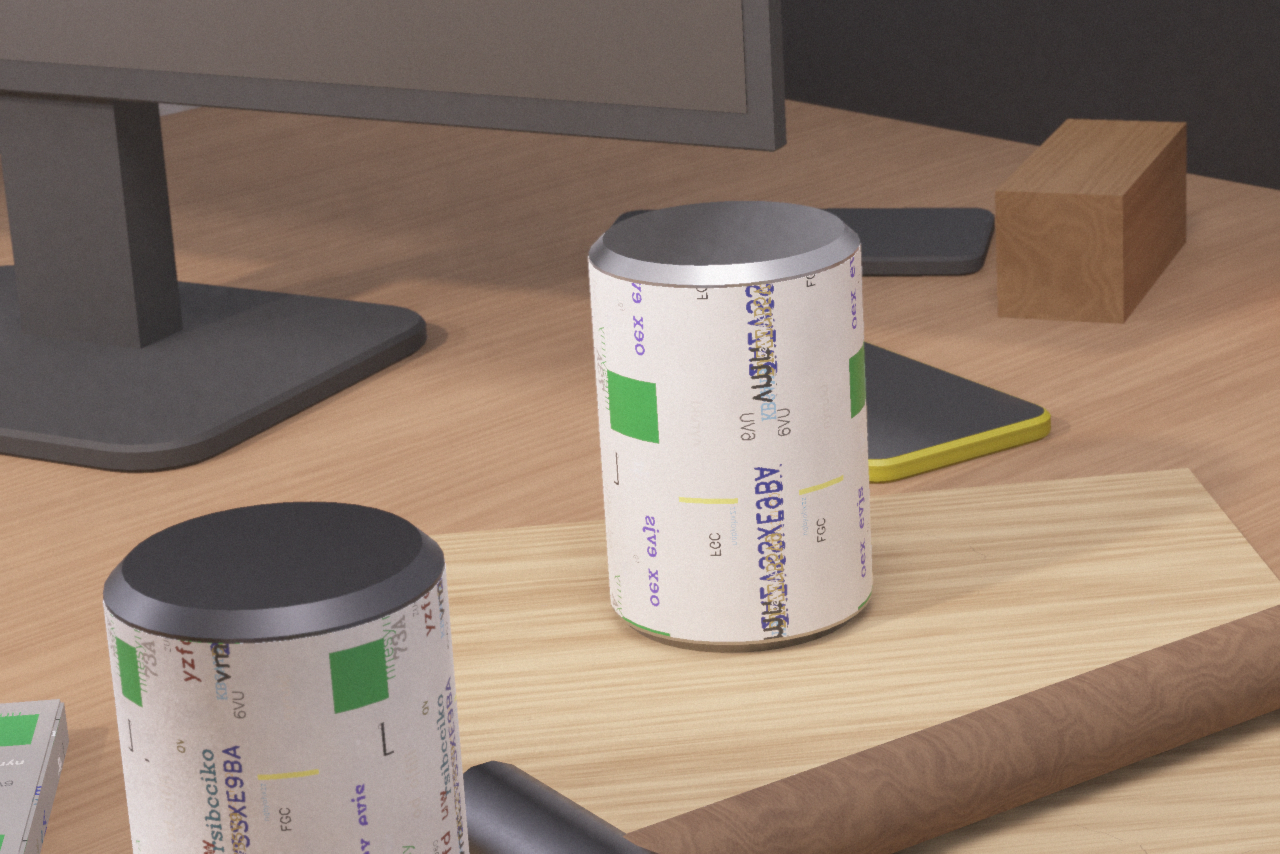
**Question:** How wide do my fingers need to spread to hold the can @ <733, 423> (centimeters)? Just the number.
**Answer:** 7.3

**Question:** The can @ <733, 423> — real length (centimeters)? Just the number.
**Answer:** 12.6

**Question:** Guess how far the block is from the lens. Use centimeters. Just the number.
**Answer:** 112.3

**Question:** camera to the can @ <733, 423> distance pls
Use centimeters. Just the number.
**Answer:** 83.7

